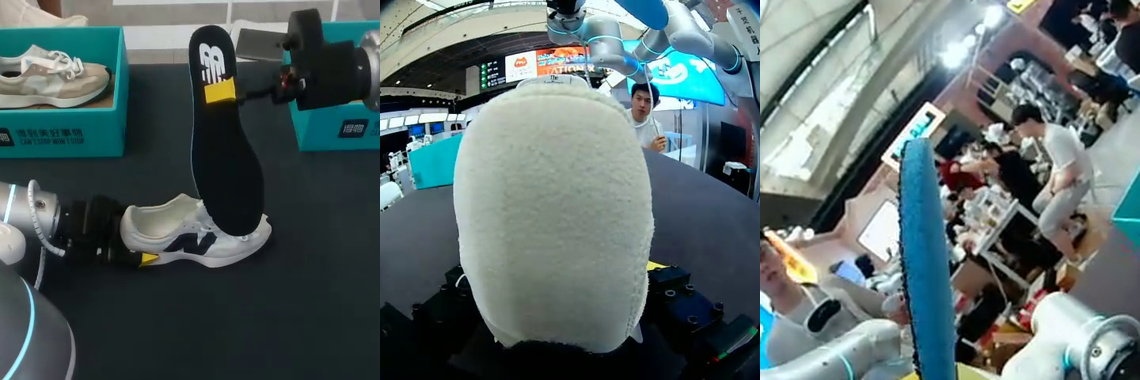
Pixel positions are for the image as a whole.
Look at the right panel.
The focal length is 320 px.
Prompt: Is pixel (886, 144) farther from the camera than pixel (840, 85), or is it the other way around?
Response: pixel (886, 144)

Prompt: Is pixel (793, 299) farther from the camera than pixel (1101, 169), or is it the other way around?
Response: pixel (1101, 169)

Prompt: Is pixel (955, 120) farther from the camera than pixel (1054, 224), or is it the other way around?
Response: pixel (955, 120)

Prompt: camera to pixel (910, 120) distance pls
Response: 25 ft

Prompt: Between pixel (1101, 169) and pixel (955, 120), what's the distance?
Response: 14 ft

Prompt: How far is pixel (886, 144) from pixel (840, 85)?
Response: 6 ft

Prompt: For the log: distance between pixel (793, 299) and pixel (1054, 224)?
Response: 6 ft

